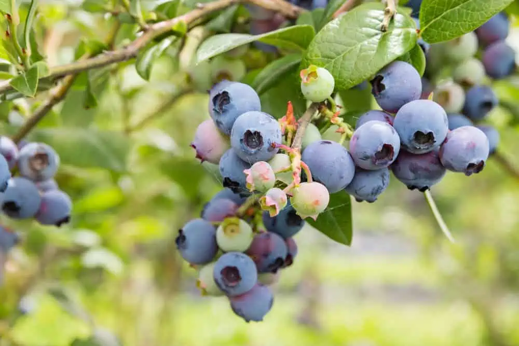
Operator: How far back from the lens is the green leaf at (271, 38)?
Robot: Maybe 0.243 m.
Operator: Could you estimate how far the unripe green blueberry at (234, 235) is from the camera?
Robot: Roughly 0.241 m.
Operator: nearer the camera? pixel (291, 39) or the blueberry at (421, 126)
Robot: The blueberry at (421, 126) is the nearer one.
Operator: What's the camera's distance to pixel (489, 59)?
Robot: Depth: 0.304 m.
Operator: Is it pixel (492, 30) or pixel (318, 170) that's closer to the camera?
Robot: Should be pixel (318, 170).
Operator: Could you tell me how far apart the green leaf at (271, 38) and the blueberry at (421, 126) really are?
Robot: Estimated: 0.059 m.
